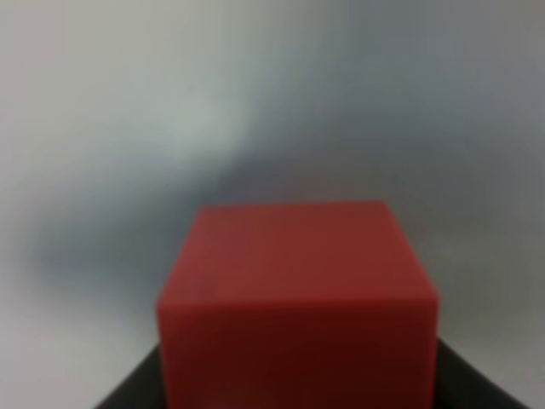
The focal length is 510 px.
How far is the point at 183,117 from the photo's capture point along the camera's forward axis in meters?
0.13

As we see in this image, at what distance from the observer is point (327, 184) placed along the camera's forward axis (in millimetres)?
136

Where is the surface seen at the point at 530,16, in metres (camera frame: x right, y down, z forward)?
(0.059, -0.043, 0.118)

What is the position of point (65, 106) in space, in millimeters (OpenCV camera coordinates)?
(-54, -27, 135)

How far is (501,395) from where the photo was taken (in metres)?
0.10

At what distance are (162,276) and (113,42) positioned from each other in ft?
0.21

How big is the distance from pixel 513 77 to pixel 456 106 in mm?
14

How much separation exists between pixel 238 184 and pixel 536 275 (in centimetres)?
8.1

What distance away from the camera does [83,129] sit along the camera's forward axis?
0.14 meters

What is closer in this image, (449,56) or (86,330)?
(449,56)

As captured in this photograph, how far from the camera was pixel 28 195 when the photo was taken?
144mm

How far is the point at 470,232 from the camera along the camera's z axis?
0.13 metres

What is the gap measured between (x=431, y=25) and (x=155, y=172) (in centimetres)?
7.8

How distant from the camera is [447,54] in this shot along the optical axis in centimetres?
12.2

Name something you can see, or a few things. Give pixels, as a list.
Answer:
- red cube (297, 298)

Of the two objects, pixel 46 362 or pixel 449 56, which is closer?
pixel 449 56

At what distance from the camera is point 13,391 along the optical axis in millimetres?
163
